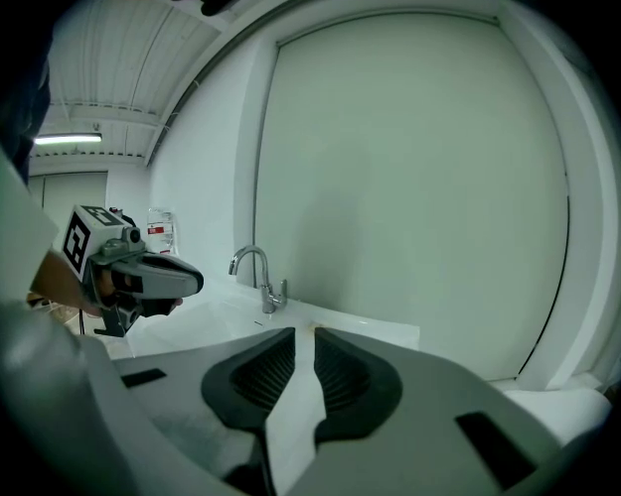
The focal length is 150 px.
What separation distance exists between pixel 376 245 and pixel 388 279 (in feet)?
0.447

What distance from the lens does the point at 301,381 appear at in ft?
0.898

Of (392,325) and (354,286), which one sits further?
(354,286)

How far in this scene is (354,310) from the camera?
591 millimetres

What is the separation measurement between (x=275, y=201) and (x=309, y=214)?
0.660 ft

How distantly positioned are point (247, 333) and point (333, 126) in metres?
0.897

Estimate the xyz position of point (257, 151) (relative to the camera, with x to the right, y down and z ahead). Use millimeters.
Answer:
(-276, -511, 682)

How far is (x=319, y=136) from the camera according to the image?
0.568 meters

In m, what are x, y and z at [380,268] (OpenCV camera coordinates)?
(0.262, 0.077, 0.534)

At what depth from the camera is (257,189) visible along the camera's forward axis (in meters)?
0.751

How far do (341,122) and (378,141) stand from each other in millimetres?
183

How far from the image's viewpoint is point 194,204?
809mm

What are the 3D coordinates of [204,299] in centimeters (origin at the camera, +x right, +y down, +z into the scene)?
(-46.4, 22.5, 55.4)

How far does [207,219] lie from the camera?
735 mm

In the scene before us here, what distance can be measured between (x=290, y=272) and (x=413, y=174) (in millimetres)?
653

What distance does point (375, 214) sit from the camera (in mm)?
521

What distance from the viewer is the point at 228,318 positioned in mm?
517

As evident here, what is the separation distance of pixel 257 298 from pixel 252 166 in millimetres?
634

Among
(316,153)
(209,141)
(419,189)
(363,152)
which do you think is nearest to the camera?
(419,189)

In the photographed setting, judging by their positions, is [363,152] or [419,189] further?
[363,152]

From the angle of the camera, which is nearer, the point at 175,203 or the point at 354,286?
the point at 354,286

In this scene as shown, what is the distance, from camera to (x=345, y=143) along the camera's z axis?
0.527m

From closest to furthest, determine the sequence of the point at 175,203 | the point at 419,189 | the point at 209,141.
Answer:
1. the point at 419,189
2. the point at 209,141
3. the point at 175,203
